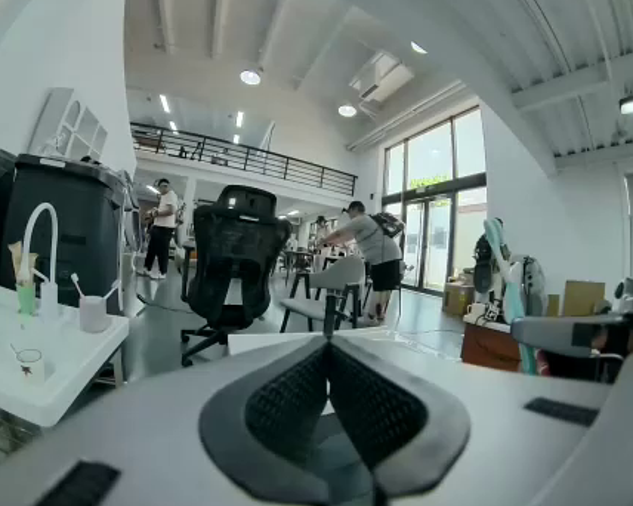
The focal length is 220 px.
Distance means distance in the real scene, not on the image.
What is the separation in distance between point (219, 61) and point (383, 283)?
6475 millimetres

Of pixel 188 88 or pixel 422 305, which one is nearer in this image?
pixel 422 305

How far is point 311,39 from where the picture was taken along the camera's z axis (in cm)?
369.6

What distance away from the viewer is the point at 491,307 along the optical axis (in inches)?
46.96

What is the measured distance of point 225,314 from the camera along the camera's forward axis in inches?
46.91

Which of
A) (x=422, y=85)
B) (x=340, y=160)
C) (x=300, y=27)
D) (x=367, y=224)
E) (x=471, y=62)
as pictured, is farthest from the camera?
(x=340, y=160)

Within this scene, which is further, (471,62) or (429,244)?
(429,244)

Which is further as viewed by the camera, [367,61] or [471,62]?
[367,61]

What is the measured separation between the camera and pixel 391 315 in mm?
2991

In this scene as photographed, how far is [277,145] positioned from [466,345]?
614.1cm

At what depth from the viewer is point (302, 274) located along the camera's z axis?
64.82 inches

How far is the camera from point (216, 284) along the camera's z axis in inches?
47.34

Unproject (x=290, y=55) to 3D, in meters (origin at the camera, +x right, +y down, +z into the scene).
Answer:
(-0.687, -4.751, 4.184)

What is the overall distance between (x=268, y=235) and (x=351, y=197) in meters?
6.009

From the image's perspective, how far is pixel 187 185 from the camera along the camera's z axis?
190.23 inches

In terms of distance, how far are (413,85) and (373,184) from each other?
2.923m

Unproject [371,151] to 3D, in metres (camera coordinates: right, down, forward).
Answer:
(1.695, -3.094, 6.250)

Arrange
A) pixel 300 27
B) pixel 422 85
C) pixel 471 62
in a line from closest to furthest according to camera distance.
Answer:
1. pixel 471 62
2. pixel 300 27
3. pixel 422 85

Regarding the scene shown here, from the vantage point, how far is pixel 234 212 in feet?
3.375

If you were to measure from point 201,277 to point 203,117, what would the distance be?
19.830 ft

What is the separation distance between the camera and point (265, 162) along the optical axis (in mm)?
5668

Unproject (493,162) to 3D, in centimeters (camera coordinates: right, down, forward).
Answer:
(320.8, -158.5, 315.2)

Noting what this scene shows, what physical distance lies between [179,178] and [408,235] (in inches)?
232.53
